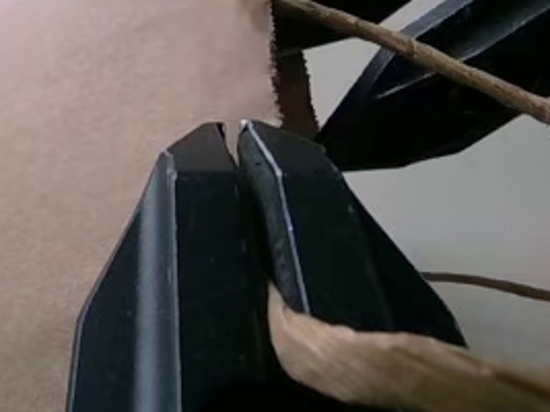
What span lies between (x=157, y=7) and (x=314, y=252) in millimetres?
111

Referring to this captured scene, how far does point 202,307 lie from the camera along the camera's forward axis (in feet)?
0.21

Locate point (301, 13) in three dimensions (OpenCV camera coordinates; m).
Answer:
(0.005, -0.039, 0.163)

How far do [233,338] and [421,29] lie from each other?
110 mm

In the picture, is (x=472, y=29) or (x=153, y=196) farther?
(x=472, y=29)

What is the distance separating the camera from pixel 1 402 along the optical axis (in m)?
0.11

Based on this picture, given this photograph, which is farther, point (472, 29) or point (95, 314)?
point (472, 29)

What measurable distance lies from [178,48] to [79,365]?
0.321ft

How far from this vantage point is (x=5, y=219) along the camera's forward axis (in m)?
0.14

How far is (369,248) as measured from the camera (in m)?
0.07

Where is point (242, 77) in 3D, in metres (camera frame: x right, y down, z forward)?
(-0.006, -0.022, 0.137)

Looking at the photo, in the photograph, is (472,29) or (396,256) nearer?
(396,256)

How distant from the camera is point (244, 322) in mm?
63

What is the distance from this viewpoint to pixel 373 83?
15.0 centimetres

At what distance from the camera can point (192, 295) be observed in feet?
0.21

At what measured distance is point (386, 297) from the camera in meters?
0.07

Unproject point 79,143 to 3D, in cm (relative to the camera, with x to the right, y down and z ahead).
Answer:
(-3.5, -1.1, 14.2)

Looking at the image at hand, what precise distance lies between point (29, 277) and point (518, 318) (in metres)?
0.19

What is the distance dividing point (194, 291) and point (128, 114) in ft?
0.28

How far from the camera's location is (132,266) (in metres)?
0.07
